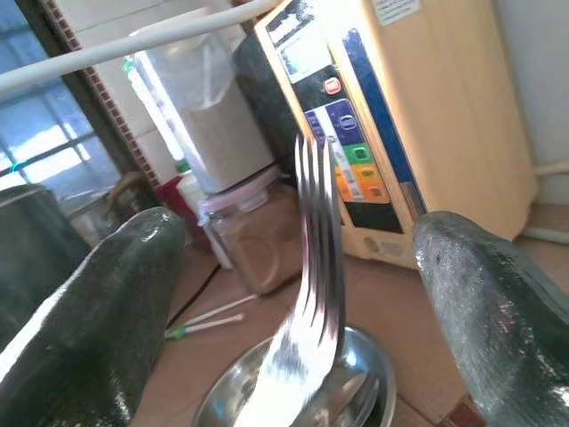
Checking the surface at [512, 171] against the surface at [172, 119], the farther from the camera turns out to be the surface at [172, 119].
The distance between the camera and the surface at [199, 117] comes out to 44.4 centimetres.
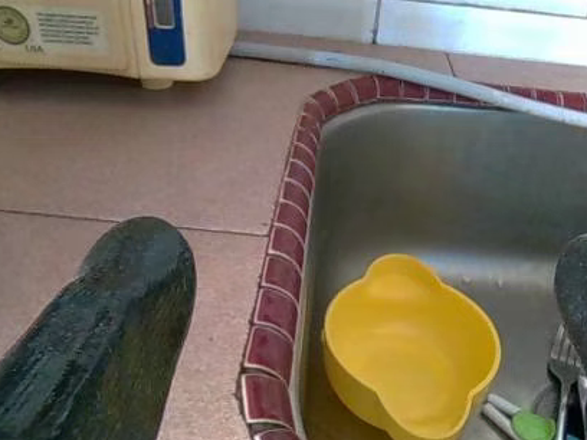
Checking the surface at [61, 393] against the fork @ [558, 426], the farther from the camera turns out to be the fork @ [558, 426].
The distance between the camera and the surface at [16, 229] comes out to 24.4 centimetres.
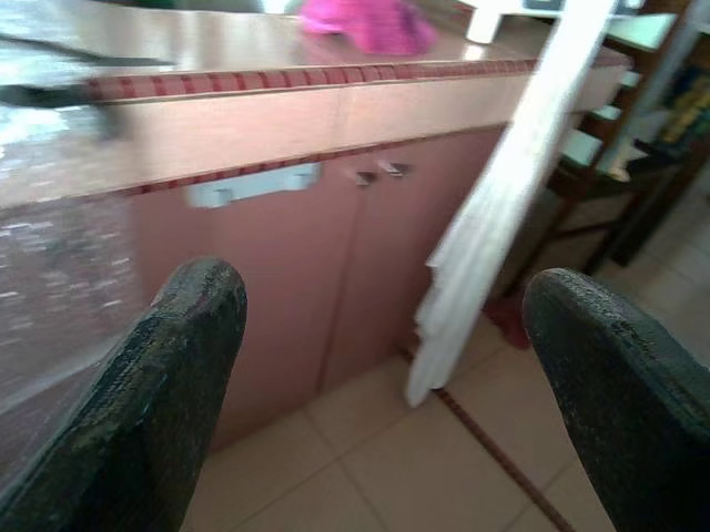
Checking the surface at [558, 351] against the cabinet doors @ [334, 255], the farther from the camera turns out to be the cabinet doors @ [334, 255].
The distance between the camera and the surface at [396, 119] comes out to 47.5 centimetres.
